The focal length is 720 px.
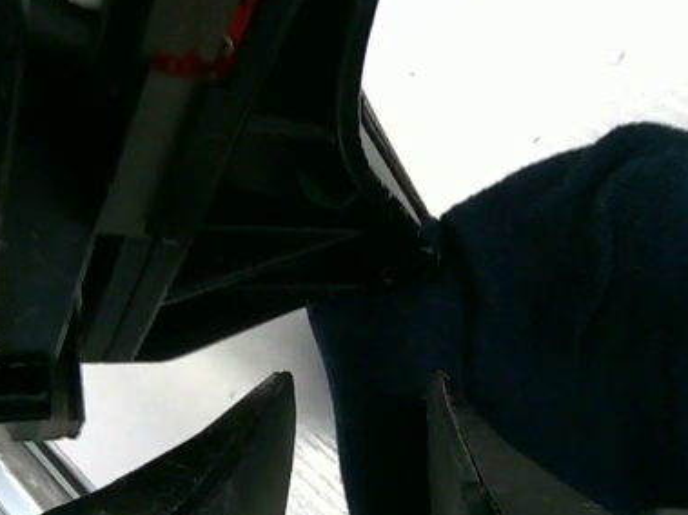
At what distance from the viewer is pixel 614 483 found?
0.494ft

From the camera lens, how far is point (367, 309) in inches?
6.84

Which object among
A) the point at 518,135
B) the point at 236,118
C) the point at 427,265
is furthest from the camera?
the point at 518,135

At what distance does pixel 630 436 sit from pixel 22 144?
13.2cm

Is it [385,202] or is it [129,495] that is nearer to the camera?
[129,495]

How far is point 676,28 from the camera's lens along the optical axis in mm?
184

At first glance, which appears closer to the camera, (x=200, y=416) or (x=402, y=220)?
(x=402, y=220)

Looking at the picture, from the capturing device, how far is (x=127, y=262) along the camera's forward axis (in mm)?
109

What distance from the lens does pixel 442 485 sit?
11.3cm

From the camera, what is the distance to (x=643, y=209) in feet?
0.52

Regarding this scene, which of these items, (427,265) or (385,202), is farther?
(427,265)

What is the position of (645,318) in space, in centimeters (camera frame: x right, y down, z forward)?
(6.7, 1.3, 15.4)

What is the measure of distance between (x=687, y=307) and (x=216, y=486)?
0.11 metres

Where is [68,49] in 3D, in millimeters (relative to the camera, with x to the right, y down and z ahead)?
(-25, -19, 67)

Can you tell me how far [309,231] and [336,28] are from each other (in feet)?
0.19

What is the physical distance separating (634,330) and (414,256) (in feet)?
0.17

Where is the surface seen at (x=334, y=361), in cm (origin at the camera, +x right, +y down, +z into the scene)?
(-0.2, 2.6, 17.4)

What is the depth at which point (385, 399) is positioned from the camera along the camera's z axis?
0.17 m

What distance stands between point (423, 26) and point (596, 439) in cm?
13.1

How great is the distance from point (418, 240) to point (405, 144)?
0.185 ft

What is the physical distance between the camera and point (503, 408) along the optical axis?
0.539 feet

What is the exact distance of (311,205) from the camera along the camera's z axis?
0.445 ft

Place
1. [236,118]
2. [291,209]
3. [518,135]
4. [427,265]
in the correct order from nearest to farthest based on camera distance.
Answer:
[236,118], [291,209], [427,265], [518,135]
